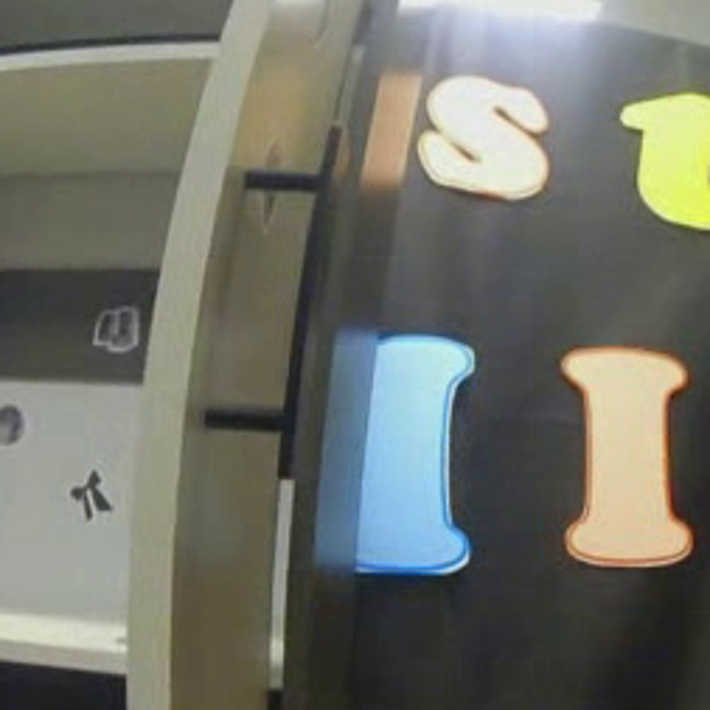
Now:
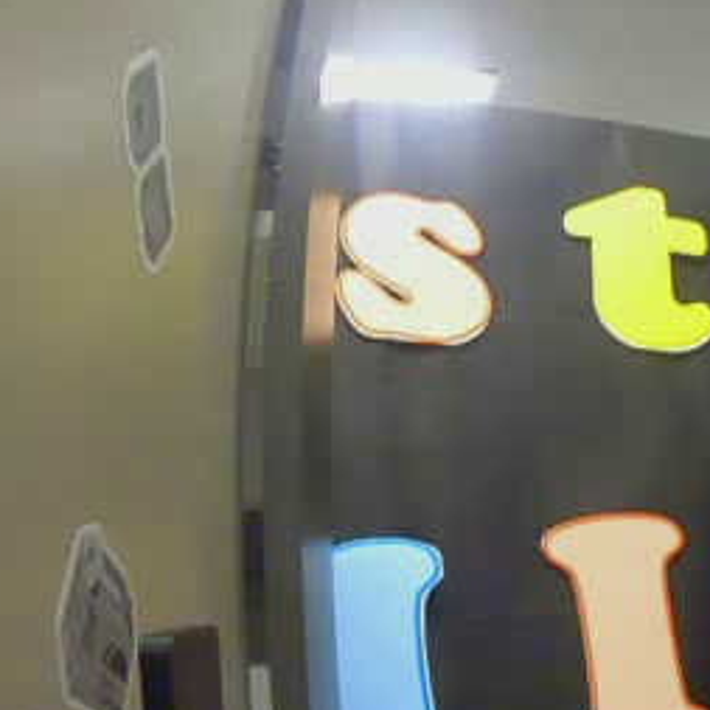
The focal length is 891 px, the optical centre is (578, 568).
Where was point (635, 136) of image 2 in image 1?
[697, 53]
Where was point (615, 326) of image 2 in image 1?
[655, 202]
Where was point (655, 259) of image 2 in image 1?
[698, 153]
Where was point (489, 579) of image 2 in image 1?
[513, 387]
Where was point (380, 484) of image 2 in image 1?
[429, 300]
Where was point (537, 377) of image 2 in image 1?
[580, 233]
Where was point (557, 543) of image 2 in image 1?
[575, 365]
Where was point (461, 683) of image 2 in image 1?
[475, 466]
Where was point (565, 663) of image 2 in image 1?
[568, 464]
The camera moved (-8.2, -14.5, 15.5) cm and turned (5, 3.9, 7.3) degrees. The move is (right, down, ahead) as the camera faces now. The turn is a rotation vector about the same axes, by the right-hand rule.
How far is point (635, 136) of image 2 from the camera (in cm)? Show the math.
Match in image 1: (697, 53)
Lens distortion: too large to triangulate
Depth by eye ≈ 108.3 cm
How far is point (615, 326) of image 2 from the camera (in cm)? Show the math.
Match in image 1: (655, 202)
Lens distortion: too large to triangulate
Depth by eye ≈ 100.1 cm
